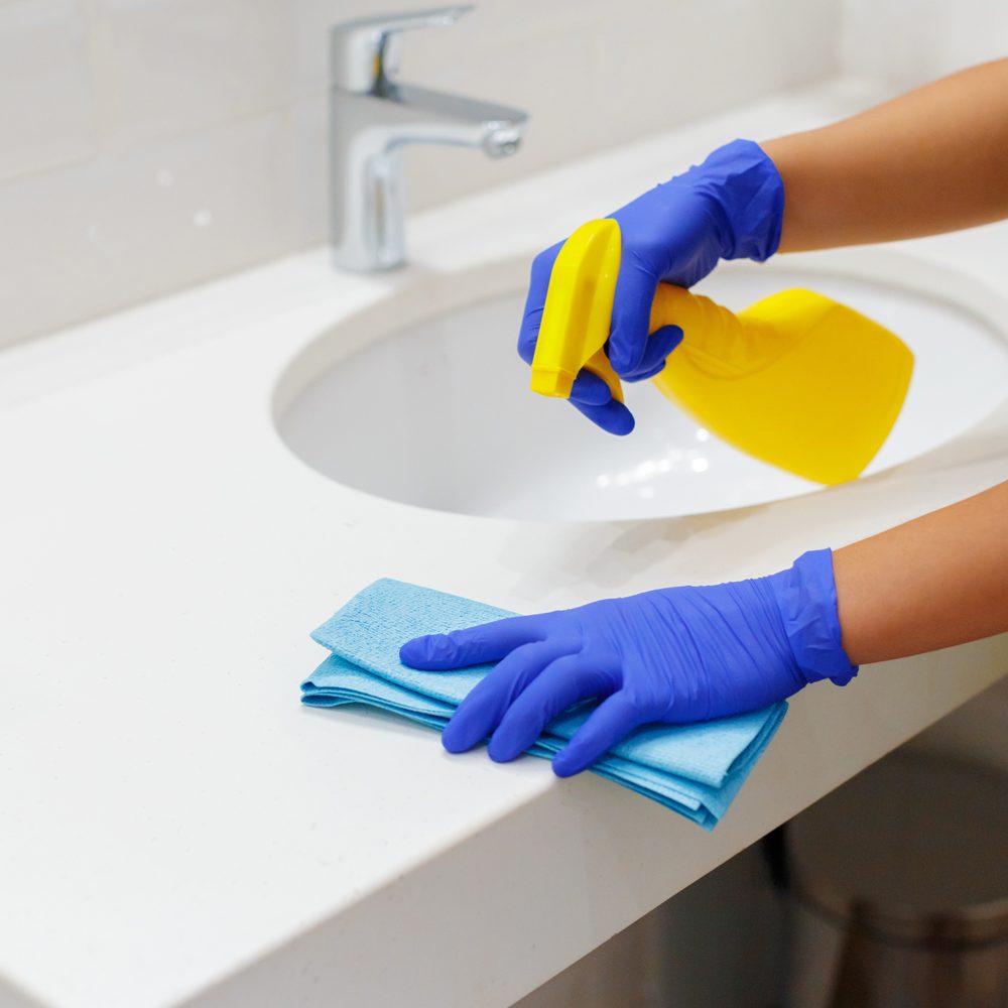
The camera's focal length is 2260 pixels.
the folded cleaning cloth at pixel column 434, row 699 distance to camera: 944 mm
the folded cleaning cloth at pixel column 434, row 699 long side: 188 mm
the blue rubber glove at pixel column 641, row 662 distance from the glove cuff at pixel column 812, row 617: 83 mm
